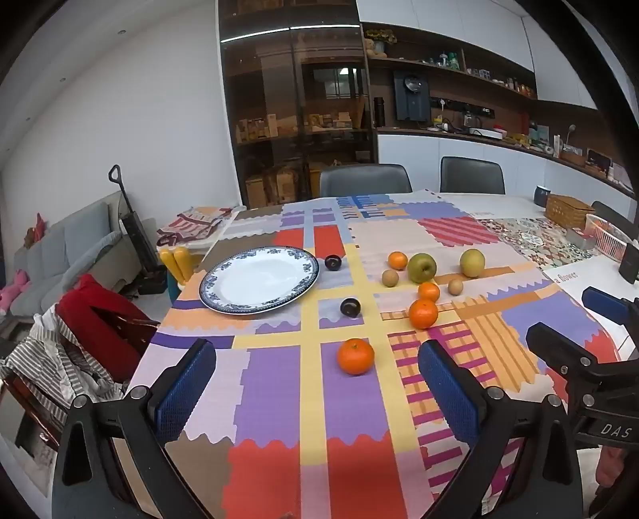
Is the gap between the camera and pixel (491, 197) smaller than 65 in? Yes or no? yes
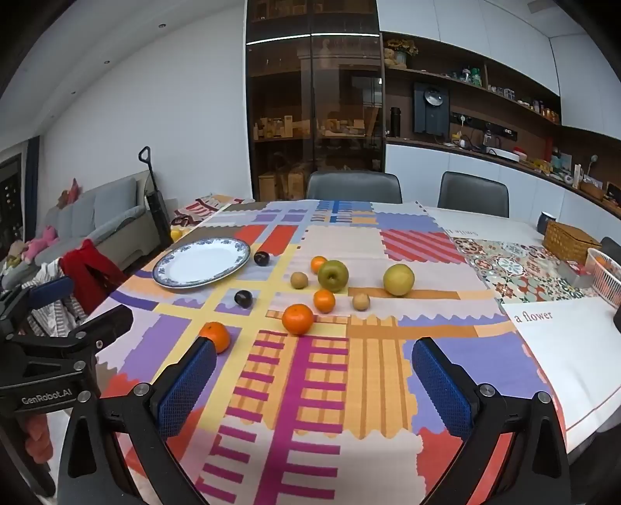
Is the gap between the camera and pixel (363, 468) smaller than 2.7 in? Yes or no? no
